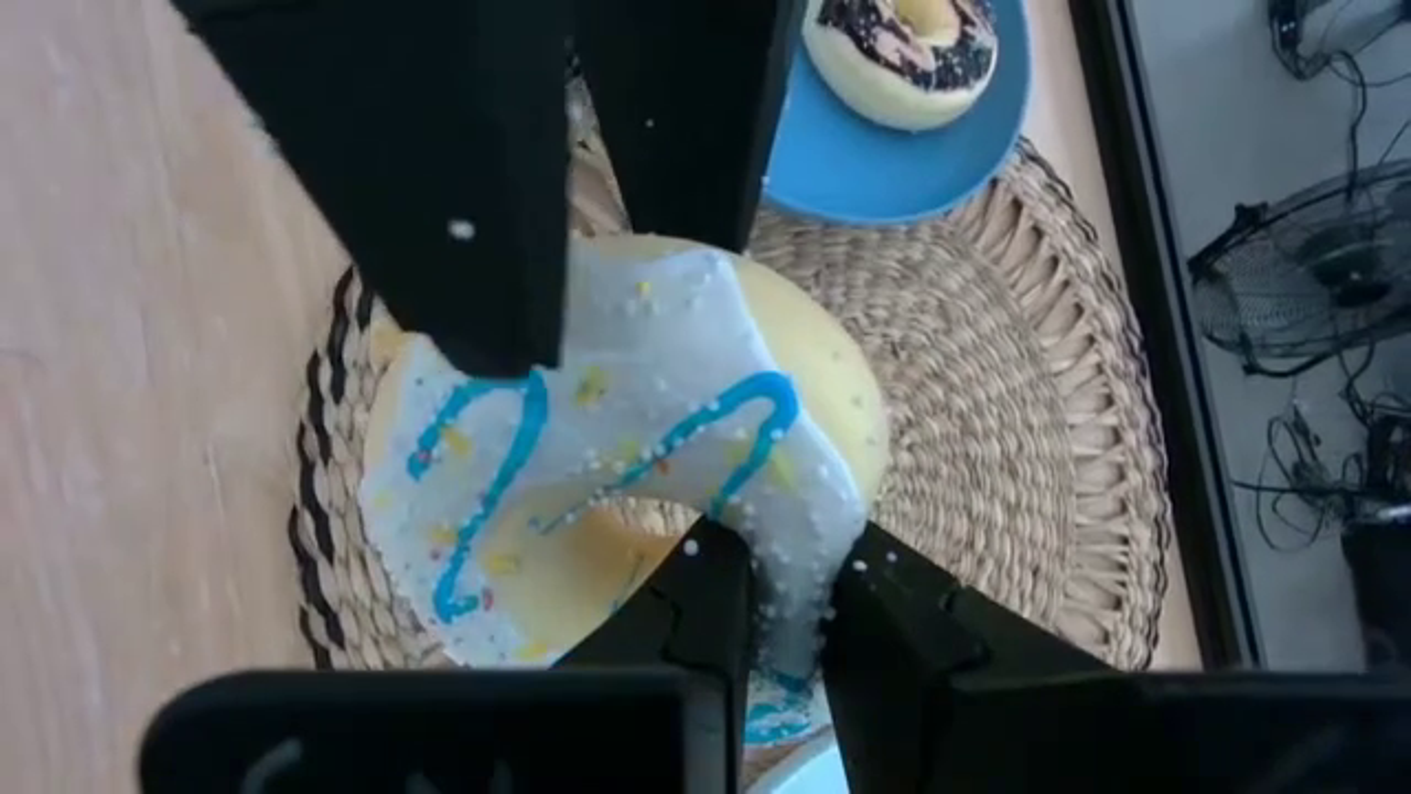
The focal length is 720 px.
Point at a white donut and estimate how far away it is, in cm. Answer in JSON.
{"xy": [905, 54], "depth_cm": 26.2}
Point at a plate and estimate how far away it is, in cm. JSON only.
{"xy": [865, 175], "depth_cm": 27.0}
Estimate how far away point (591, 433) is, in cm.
8.3
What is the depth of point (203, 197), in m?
0.205
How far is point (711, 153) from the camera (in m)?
0.103
